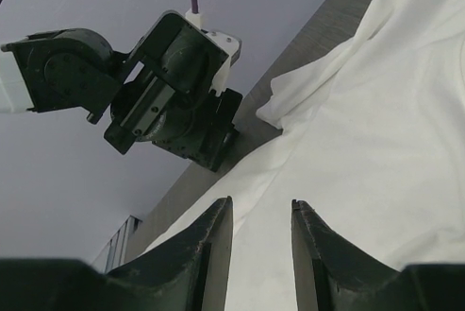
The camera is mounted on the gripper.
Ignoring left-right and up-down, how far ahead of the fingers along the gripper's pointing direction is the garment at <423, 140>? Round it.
about 10 cm
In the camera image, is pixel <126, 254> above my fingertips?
no
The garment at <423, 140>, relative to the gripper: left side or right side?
right
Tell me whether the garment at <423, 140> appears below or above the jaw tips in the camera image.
above
